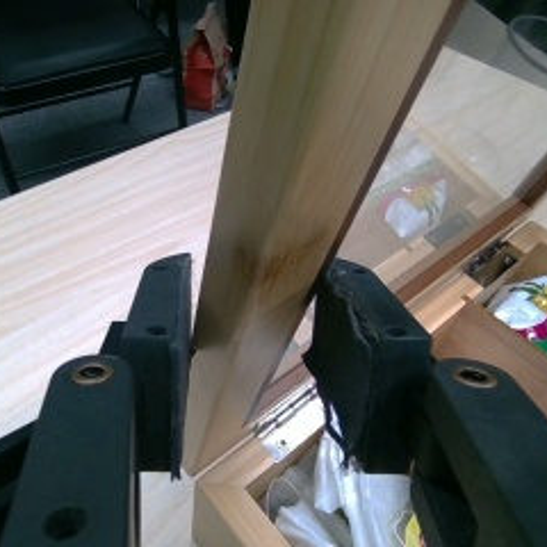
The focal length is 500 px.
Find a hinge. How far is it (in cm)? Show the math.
Location: (292, 422)
Edges: (281, 406), (307, 437)
Size in the image = √((307 − 281)² + (437 − 406)²) = 40 px
Actual size ≈ 1.5 cm
Distance from the camera = focal length × actual size ÷ size in the image = 500 × 1.5 ÷ 40 = 18.8 cm
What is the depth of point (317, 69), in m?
0.06
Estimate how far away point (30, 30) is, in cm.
104.1
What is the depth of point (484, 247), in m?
0.24
